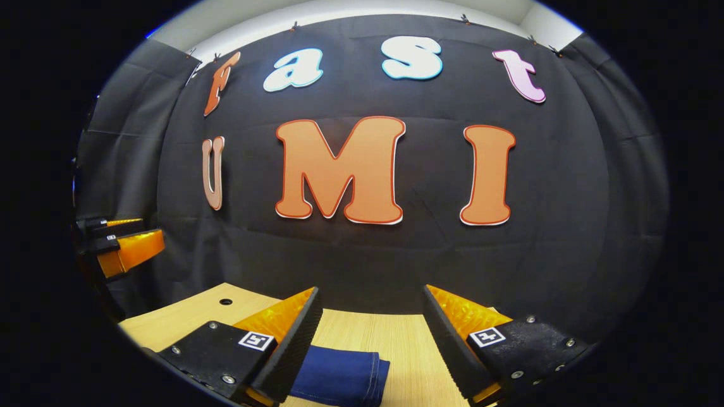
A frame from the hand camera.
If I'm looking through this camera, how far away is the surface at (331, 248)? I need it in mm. 537 mm
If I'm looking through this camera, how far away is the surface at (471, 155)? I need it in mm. 459 mm
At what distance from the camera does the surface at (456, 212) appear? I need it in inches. 18.9 in
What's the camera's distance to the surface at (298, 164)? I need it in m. 0.509 m
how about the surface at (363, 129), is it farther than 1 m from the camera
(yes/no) no
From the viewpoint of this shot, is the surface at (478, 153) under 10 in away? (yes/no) no
